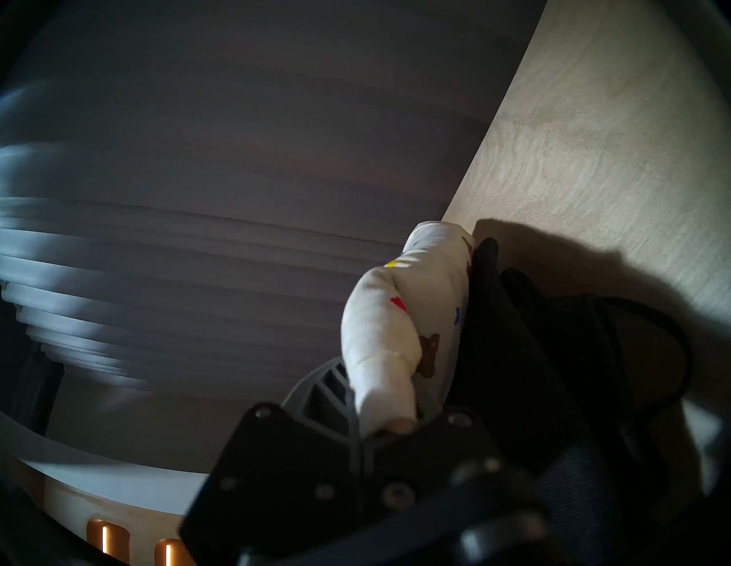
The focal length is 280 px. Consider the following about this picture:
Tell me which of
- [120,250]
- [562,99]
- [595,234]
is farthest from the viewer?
[120,250]

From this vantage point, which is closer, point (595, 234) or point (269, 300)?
point (595, 234)

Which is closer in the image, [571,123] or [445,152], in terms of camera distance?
[571,123]

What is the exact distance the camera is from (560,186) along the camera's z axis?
0.180 meters

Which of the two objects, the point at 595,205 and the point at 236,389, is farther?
the point at 236,389

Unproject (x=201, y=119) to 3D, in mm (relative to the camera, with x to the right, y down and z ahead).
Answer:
(-434, -439, 681)

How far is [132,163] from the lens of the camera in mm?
737

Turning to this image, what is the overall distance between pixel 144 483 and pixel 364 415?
1667 mm

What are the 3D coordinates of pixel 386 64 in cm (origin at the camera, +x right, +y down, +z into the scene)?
(6.2, -53.0, 61.8)

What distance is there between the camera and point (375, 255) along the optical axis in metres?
1.054

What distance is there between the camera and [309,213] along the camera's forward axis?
91.7 cm

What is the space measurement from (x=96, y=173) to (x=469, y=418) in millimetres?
1180

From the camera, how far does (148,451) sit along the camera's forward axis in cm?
174.3

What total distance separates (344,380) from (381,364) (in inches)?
0.66

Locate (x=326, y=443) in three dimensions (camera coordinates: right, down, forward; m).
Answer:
(-0.009, 0.040, 0.065)

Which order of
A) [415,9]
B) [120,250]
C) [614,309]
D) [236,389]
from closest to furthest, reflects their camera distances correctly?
[614,309]
[415,9]
[120,250]
[236,389]

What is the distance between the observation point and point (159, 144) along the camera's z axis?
71.2cm

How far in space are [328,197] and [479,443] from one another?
0.886 metres

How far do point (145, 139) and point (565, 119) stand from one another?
3.211 ft

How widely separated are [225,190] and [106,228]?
518mm

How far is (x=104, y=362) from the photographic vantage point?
62.51 inches

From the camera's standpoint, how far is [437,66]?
623 millimetres

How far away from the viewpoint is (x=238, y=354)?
1.520m
